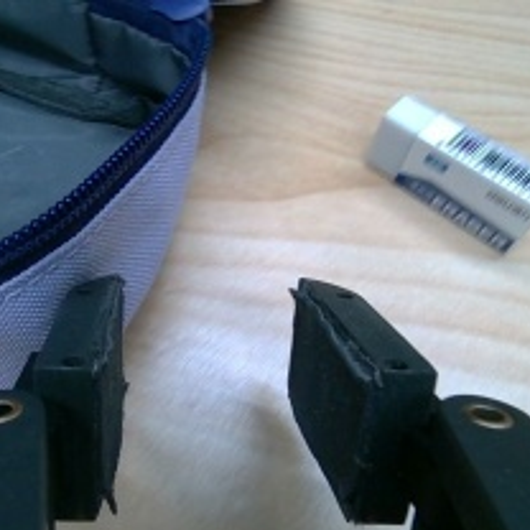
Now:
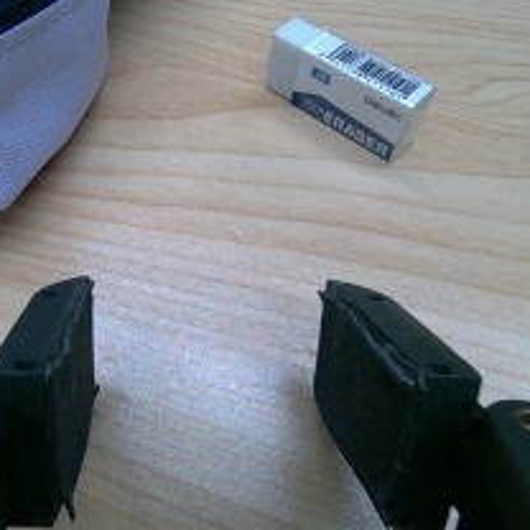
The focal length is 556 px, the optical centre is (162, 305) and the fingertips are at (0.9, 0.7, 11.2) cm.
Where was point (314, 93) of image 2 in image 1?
[424, 178]
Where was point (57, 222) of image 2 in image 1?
[158, 324]
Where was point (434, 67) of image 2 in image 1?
out of view
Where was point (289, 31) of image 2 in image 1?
[401, 114]
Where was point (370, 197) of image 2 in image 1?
[489, 296]
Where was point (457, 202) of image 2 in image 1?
out of view
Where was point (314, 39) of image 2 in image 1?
[430, 124]
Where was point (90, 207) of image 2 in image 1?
[190, 305]
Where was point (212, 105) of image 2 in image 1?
[310, 184]
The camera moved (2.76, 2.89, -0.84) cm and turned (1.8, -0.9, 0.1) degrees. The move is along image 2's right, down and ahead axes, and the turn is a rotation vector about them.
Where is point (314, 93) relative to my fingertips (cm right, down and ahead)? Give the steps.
In image 1: (424, 178)
Lens distortion: small
Corrected for the turn = (424, 178) rotated by (-1.8, 0.9, -0.1) degrees = (433, 195)
Parallax in x = 433 - 314 = 119 px
Pixels from centre = 433 - 162 = 271 px
Depth = (focal length * move right - pixels from centre * move ahead) / parallax = (556 * 2.76 - 271 * (-0.84)) / 119 = (1534.56 - (-227.64)) / 119 = 1762.2 / 119 = 14.8 cm
Right of the camera = (x - centre x) * depth / focal length = (314 - 162) * 14.8 / 556 = 4.0 cm
Down from the camera = (y - centre y) * depth / focal length = (93 - 305) * 14.8 / 556 = -5.6 cm
From the fingertips = (right, down, depth) - fingertips = (4.0, -5.6, 14.8) - (0.9, 0.7, 11.2) = (3.1, -6.3, 3.6) cm
Is that point where the fingertips would close? no
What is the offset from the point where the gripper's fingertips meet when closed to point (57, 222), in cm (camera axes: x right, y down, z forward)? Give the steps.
In image 1: (158, 324)
Lens distortion: small
Corrected for the turn = (158, 324) rotated by (-1.8, 0.9, -0.1) degrees = (167, 342)
Parallax in y = 342 - 222 = 120 px
Pixels from centre = 342 - 305 = 37 px
Depth = (focal length * move down - pixels from centre * move ahead) / parallax = (556 * 2.89 - 37 * (-0.84)) / 120 = (1606.84 - (-31.08)) / 120 = 1637.92 / 120 = 13.6 cm
Right of the camera = (x - centre x) * depth / focal length = (57 - 162) * 13.6 / 556 = -2.6 cm
Down from the camera = (y - centre y) * depth / focal length = (222 - 305) * 13.6 / 556 = -2.0 cm
From the fingertips = (right, down, depth) - fingertips = (-2.6, -2.0, 13.6) - (0.9, 0.7, 11.2) = (-3.5, -2.7, 2.4) cm
Is that point where the fingertips would close? no
